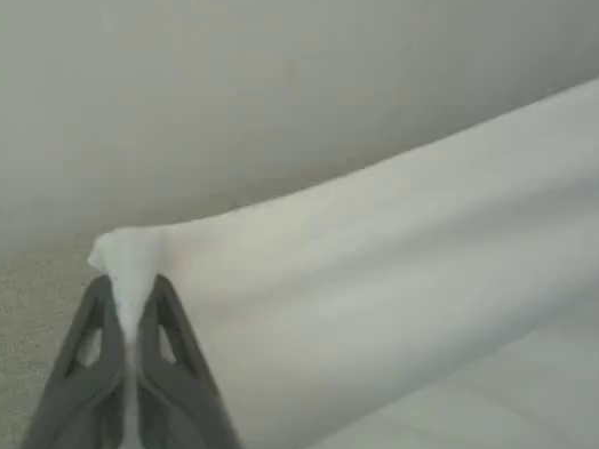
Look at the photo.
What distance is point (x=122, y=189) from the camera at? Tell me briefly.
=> Judging by eye, point (x=122, y=189) is 17.3 inches from the camera.
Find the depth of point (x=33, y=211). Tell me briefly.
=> Point (x=33, y=211) sits 16.1 inches from the camera.
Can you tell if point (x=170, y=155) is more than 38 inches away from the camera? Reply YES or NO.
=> NO
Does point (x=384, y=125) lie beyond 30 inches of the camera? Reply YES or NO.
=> NO
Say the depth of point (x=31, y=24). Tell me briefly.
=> The distance between the lens and point (x=31, y=24) is 12.5 inches.
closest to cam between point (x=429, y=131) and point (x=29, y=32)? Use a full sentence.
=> Between point (x=29, y=32) and point (x=429, y=131), the nearer to the camera turns out to be point (x=29, y=32).
